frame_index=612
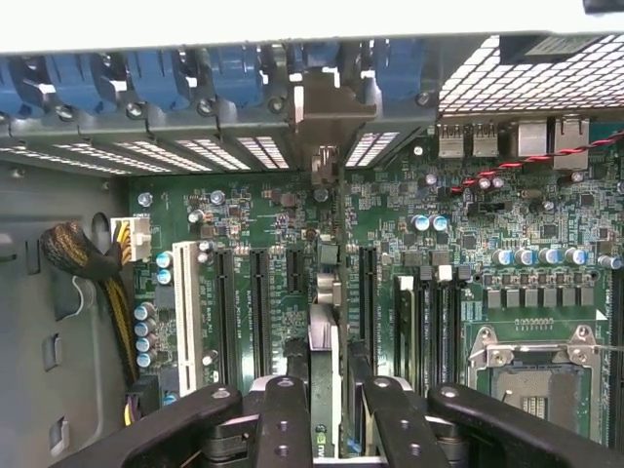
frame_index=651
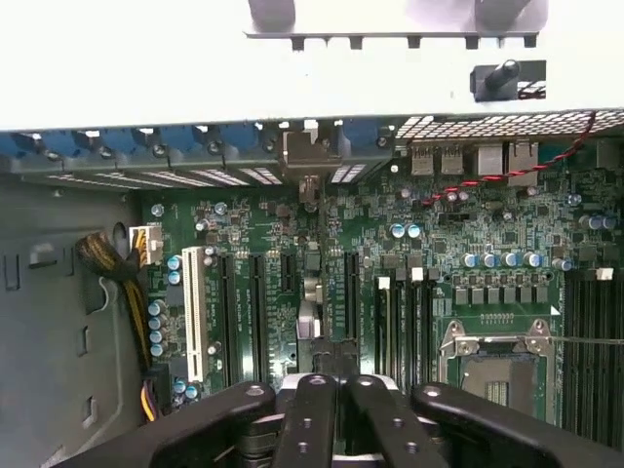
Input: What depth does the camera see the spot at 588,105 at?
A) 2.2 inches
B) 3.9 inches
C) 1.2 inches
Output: B)
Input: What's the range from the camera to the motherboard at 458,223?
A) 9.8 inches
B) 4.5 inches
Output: A)
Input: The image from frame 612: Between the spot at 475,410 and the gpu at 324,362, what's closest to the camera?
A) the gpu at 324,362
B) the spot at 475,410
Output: B)
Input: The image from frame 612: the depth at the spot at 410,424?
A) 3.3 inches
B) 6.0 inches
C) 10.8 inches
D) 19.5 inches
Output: A)
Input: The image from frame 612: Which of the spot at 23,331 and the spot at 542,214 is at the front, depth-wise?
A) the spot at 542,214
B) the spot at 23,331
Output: B)
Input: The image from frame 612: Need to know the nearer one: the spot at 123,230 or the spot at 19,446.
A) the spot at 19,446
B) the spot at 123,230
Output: A)
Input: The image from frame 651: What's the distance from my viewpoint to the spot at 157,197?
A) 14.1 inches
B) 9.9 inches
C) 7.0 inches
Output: B)
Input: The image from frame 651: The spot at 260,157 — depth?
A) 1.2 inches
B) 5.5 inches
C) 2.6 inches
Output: B)
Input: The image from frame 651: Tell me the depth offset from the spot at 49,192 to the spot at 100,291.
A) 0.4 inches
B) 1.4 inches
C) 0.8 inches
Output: B)
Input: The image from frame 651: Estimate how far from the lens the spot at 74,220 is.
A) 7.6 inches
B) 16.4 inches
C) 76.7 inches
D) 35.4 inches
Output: A)
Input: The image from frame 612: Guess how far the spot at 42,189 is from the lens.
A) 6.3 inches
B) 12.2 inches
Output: A)
